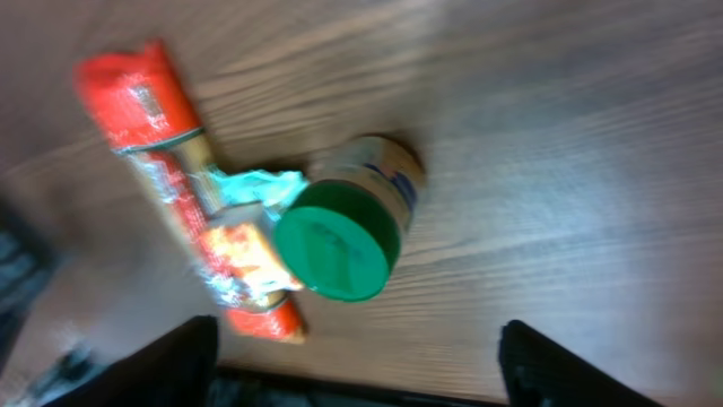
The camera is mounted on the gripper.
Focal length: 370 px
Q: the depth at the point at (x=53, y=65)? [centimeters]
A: 31.3cm
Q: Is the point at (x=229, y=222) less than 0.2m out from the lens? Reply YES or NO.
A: NO
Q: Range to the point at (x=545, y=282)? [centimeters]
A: 25.3cm
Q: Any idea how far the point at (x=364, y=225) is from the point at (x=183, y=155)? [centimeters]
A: 17.3cm
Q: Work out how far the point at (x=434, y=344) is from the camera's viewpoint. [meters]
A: 0.337m
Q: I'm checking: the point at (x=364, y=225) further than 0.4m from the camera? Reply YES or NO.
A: NO
